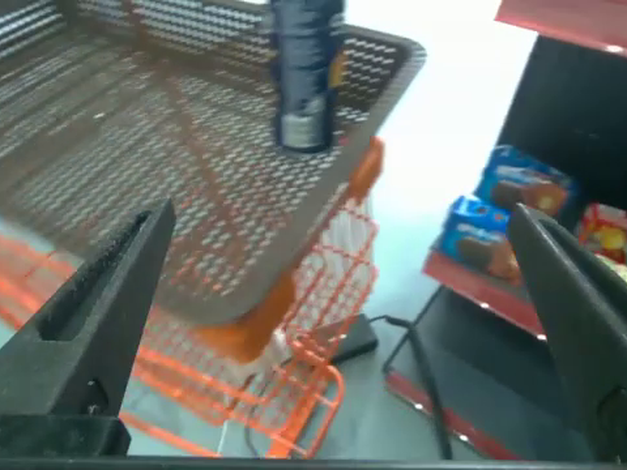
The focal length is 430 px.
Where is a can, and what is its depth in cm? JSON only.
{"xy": [305, 20], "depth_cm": 31.4}
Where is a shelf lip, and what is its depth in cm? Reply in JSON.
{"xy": [470, 285], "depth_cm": 66.9}
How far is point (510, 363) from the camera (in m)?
0.993
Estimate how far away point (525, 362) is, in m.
0.995
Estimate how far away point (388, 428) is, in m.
0.971
